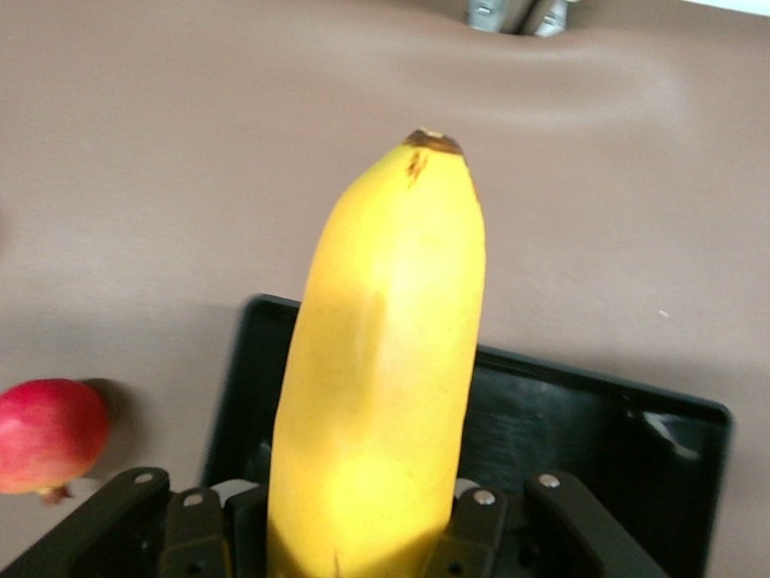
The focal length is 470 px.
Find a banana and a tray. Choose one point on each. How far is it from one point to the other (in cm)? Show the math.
Banana: at (379, 361), depth ≈ 9.8 cm
Tray: at (590, 422), depth ≈ 38.7 cm
Gap across the image ≈ 19.3 cm
Depth gap = 38.7 - 9.8 = 28.9 cm
Distance = √(gap across the image² + depth gap²) = √(19.3² + 28.9²) = 34.8 cm
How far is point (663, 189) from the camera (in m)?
0.405
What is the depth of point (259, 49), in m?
0.390
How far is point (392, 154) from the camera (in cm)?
11.9
